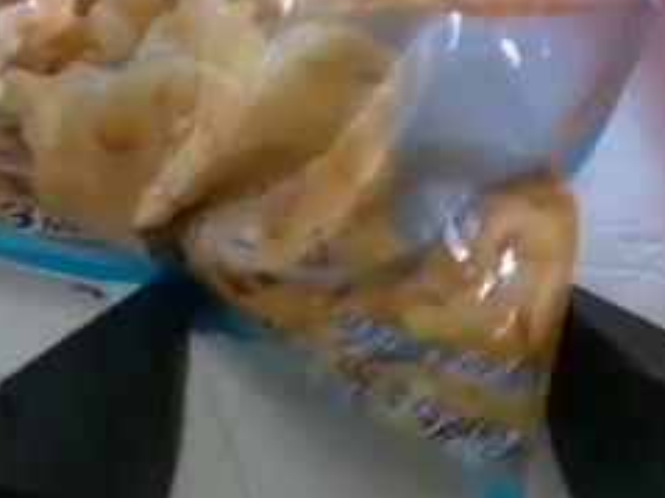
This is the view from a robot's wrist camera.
depth of the spot at pixel (x=123, y=491)
(Unit: inches) -> 3.2
What's the z-distance of the spot at pixel (x=235, y=115) from the camera? (Unit: inches) -> 3.1
What's the distance from my viewpoint to the spot at pixel (x=393, y=48)? (Unit: inches) -> 3.0
